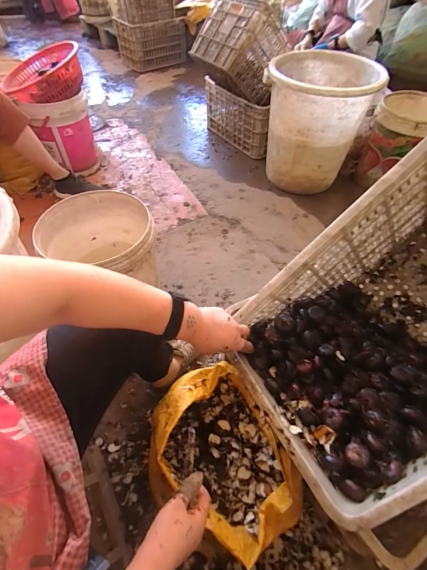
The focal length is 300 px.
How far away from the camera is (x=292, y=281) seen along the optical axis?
0.556 meters

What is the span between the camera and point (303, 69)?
1.399 m

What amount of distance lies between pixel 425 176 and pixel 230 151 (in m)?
1.399

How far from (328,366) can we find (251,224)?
36.02 inches

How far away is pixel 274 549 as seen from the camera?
664 millimetres

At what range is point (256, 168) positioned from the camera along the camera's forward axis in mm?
1654

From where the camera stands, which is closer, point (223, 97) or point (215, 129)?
point (223, 97)

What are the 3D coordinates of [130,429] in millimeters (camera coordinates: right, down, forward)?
(-227, 395, 813)

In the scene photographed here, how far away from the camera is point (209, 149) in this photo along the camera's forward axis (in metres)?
1.783

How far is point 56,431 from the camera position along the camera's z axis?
0.437m

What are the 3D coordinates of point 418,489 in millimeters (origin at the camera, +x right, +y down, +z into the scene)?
(263, 263, 383)

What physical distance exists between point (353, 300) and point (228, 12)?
4.640 ft

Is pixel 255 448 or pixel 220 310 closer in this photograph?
pixel 220 310

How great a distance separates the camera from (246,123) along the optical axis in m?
1.629

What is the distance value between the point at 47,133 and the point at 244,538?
1703mm

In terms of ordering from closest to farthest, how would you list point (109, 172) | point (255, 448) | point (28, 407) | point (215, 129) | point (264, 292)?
point (28, 407), point (264, 292), point (255, 448), point (109, 172), point (215, 129)

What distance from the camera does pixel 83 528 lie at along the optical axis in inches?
15.00

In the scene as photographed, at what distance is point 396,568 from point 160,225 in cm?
123.4

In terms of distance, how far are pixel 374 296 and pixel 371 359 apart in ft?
0.716

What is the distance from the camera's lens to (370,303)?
0.725m

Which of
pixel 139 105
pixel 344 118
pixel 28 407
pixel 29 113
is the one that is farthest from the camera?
pixel 139 105

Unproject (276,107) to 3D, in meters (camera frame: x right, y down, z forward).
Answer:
(0.274, -0.777, 1.304)

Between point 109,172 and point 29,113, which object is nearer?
point 29,113
